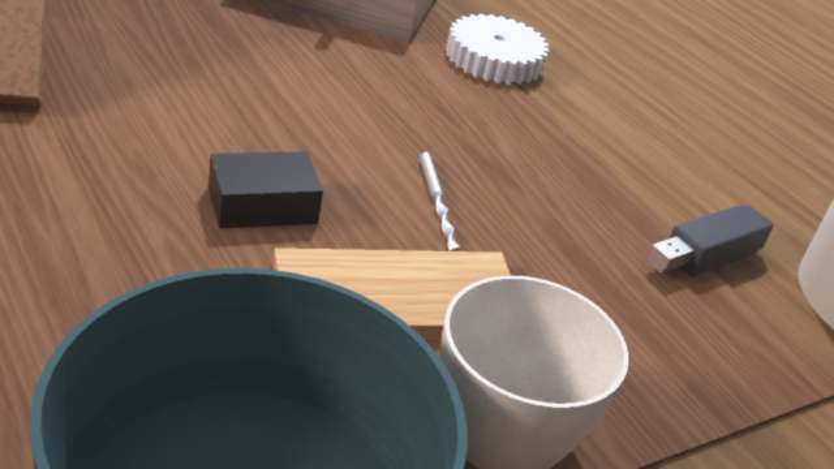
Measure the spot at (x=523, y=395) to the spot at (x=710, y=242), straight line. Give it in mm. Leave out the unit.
99

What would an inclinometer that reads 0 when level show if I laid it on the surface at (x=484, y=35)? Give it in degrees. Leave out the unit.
0

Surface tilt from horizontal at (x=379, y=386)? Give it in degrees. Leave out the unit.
83

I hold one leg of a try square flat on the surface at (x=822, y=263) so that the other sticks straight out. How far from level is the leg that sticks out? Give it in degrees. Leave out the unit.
0

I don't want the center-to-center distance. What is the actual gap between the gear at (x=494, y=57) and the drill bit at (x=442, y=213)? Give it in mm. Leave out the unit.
72

